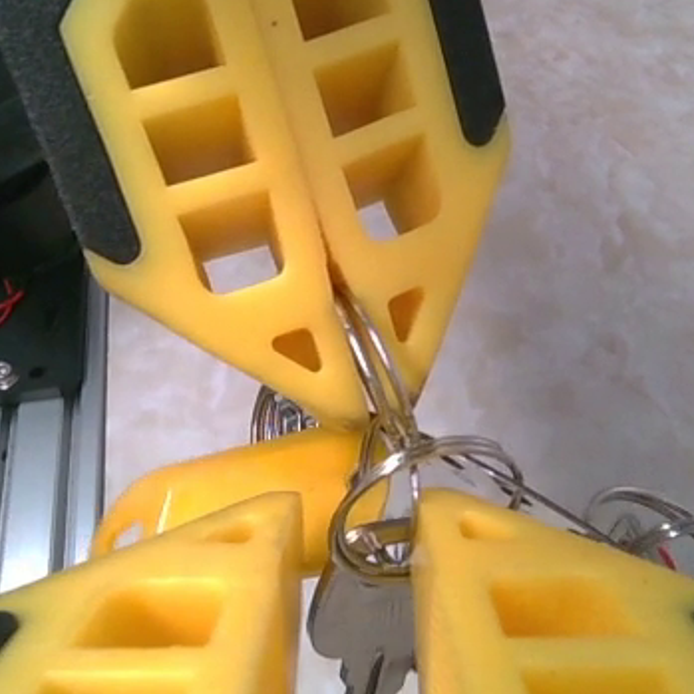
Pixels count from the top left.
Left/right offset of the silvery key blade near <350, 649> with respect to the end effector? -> Left 0.1 cm
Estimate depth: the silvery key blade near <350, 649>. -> Around 10.3 cm
